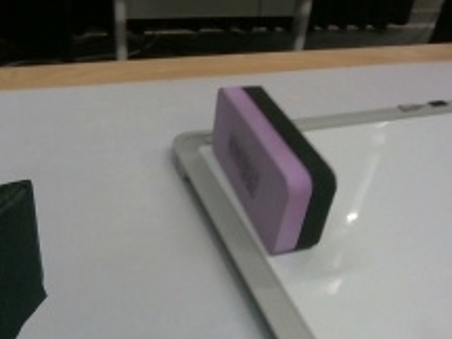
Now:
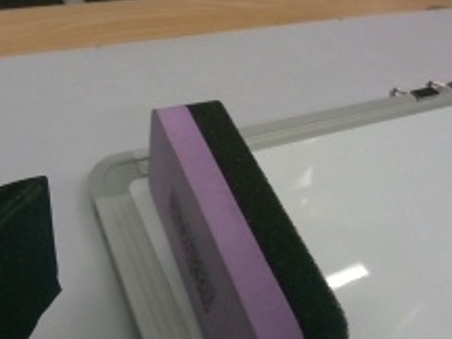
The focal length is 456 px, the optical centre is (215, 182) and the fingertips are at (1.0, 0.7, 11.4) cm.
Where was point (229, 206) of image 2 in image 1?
[268, 127]
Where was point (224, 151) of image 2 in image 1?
[265, 107]
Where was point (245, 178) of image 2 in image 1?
[278, 117]
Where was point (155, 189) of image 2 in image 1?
[218, 145]
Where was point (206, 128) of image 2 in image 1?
[254, 98]
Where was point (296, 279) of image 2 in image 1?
[308, 157]
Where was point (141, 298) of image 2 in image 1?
[210, 201]
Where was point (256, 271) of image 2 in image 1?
[284, 151]
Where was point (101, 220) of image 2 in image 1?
[182, 165]
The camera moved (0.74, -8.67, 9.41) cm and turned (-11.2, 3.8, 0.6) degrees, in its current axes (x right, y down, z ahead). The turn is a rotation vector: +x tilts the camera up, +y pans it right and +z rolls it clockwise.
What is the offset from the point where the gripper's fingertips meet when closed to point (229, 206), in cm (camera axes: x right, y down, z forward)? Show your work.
Match in image 1: (268, 127)
Lens distortion: small
With the camera's turn undone = (268, 127) rotated by (11.2, -3.8, -0.6) degrees = (238, 33)
Parallax in y = 33 − 206 = -173 px
Pixels from centre = 33 − 182 = -149 px
Depth = (focal length × move down − pixels from centre × move ahead) / parallax = (456 × (-8.67) − (-149) × 9.41) / (-173) = (-3953.52 − (-1402.09)) / (-173) = -2551.43 / (-173) = 14.7 cm
Right of the camera = (x − centre x) × depth / focal length = (229 − 215) × 14.7 / 456 = 0.5 cm
Down from the camera = (y − centre y) × depth / focal length = (206 − 182) × 14.7 / 456 = 0.8 cm
From the fingertips = (right, down, depth) − fingertips = (0.5, 0.8, 14.7) − (1.0, 0.7, 11.4) = (-0.5, 0.1, 3.3) cm
If I closed now, would that point be between the fingertips? no
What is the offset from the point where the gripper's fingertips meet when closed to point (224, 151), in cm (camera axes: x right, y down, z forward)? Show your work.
Match in image 1: (265, 107)
Lens distortion: small
With the camera's turn undone = (265, 107) rotated by (11.2, -3.8, -0.6) degrees = (235, 11)
Parallax in y = 11 − 151 = -140 px
Pixels from centre = 11 − 182 = -171 px
Depth = (focal length × move down − pixels from centre × move ahead) / parallax = (456 × (-8.67) − (-171) × 9.41) / (-140) = (-3953.52 − (-1609.11)) / (-140) = -2344.41 / (-140) = 16.7 cm
Right of the camera = (x − centre x) × depth / focal length = (224 − 215) × 16.7 / 456 = 0.3 cm
Down from the camera = (y − centre y) × depth / focal length = (151 − 182) × 16.7 / 456 = -1.1 cm
From the fingertips = (right, down, depth) − fingertips = (0.3, -1.1, 16.7) − (1.0, 0.7, 11.4) = (-0.7, -1.8, 5.3) cm
If I closed now, would that point be between the fingertips? no
